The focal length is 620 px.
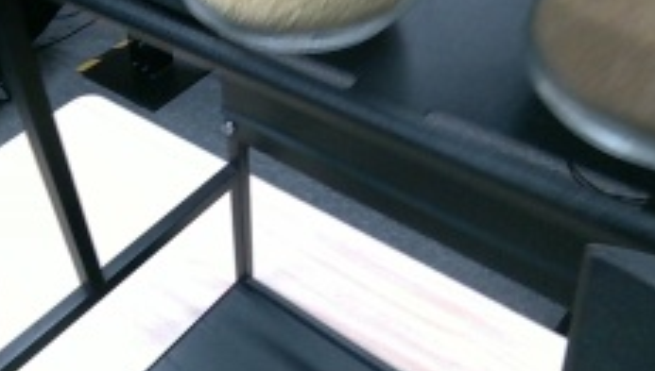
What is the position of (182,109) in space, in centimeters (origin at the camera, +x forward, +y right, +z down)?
(166.6, -39.8, -21.0)

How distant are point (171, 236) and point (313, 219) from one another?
7.90 inches

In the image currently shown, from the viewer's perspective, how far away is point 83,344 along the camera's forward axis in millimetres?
423

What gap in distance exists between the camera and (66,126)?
60.9 centimetres

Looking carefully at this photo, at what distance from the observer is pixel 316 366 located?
414mm

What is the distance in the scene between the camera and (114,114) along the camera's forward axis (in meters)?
0.63

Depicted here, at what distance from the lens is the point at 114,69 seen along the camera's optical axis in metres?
1.74

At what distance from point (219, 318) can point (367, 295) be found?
4.46 inches

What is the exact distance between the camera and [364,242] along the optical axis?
0.51 meters

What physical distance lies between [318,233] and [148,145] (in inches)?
7.92

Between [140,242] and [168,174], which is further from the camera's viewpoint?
[168,174]

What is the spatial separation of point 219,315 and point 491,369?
19.1cm

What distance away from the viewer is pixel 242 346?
1.385ft

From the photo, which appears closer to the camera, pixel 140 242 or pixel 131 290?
pixel 140 242

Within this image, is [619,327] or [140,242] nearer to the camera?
[619,327]

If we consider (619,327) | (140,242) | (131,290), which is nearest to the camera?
(619,327)

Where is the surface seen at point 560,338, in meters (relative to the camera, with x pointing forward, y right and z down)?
(0.460, 0.161, 0.109)

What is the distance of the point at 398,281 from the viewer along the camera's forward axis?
1.595ft

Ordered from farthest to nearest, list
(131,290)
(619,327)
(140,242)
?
(131,290) → (140,242) → (619,327)

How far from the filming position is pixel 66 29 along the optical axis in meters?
1.89

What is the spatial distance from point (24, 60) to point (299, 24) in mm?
117

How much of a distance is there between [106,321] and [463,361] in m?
0.26

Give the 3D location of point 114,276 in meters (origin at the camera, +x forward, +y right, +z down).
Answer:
(0.315, -0.114, 0.048)
